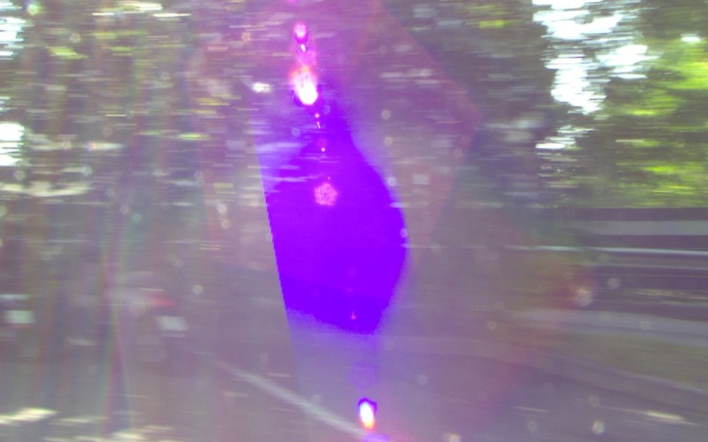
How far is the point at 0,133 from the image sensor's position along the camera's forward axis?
9.79m

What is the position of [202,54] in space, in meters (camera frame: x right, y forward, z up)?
(-1.69, 7.96, 1.78)

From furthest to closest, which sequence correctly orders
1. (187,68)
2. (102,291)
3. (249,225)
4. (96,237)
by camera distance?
1. (249,225)
2. (96,237)
3. (187,68)
4. (102,291)

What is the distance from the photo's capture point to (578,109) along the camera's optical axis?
22.9 feet

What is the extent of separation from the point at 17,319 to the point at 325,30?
3.85 metres

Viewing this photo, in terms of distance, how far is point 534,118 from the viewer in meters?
7.09

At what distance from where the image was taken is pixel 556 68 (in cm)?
654

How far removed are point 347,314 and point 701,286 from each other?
6.11 m

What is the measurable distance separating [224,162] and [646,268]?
21.6 ft

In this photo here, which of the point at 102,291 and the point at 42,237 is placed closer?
the point at 102,291

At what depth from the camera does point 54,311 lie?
874cm

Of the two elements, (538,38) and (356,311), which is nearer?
(538,38)

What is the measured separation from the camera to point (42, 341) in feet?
25.8

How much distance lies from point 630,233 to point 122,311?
26.5 ft

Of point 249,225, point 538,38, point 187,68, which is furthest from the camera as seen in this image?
point 249,225

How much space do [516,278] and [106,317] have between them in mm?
4133

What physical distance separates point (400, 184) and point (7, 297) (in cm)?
400

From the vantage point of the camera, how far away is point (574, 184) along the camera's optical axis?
7.22m

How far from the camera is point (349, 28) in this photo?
538cm

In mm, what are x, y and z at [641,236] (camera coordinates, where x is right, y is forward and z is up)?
(4410, 11308, -223)

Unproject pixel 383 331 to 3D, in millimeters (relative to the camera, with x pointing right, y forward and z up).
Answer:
(308, 7675, -1115)

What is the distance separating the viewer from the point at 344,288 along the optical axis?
810cm

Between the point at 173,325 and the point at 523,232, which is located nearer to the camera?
the point at 173,325
